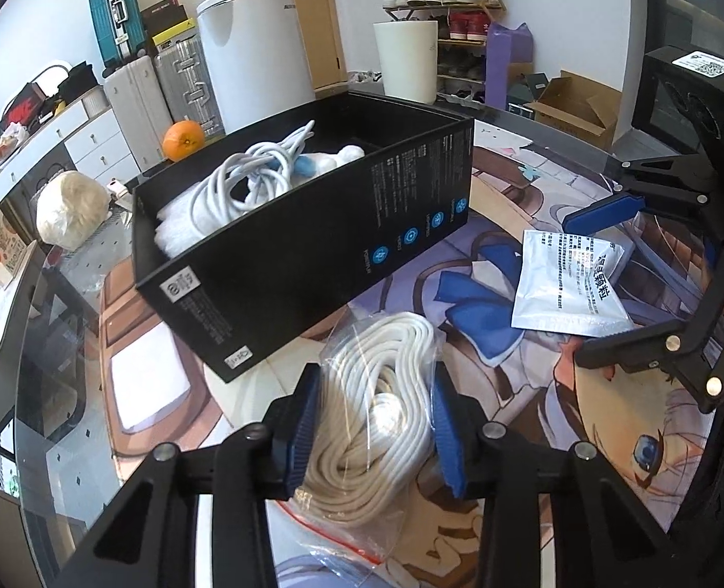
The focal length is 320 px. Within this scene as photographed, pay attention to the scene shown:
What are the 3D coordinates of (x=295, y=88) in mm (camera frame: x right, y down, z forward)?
(-92, -274, 349)

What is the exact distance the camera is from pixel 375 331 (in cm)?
12.7

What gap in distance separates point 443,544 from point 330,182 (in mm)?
144

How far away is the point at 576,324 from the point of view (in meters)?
0.13

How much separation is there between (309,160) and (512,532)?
18.7 cm

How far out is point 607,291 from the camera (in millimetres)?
128

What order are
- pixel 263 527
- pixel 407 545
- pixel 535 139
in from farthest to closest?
pixel 535 139 > pixel 407 545 > pixel 263 527

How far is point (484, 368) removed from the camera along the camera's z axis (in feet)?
0.43

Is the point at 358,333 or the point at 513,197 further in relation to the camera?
the point at 513,197

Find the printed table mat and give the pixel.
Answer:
(557,410)

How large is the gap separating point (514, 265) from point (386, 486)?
0.451 ft

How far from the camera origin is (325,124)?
0.693ft

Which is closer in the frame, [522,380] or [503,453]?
[503,453]

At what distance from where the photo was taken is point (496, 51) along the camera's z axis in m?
1.00

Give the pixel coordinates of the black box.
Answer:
[296, 257]

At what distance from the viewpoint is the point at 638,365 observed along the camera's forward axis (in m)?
0.09

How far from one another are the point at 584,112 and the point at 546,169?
1212 mm

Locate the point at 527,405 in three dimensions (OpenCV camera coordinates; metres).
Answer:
(0.071, 0.048, 0.116)

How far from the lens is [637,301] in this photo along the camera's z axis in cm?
13.6
